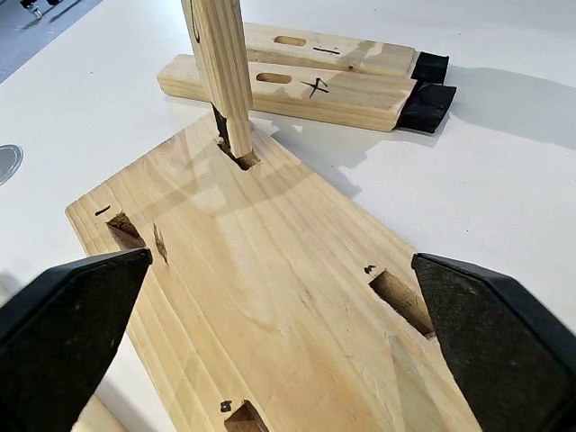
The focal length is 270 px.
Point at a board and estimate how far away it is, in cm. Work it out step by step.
Pixel: (266, 326)
Opposite edges: (148, 372), (404, 241)
Apparent size = sqrt((404 - 148)**2 + (372 - 241)**2) = 288 px
Actual size ~ 14.5 cm
Distance from the camera = focal length * actual size / apparent size = 270 * 14.5 / 288 = 13.6 cm
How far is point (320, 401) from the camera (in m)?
0.117
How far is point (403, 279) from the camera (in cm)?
13.7
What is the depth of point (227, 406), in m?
0.123
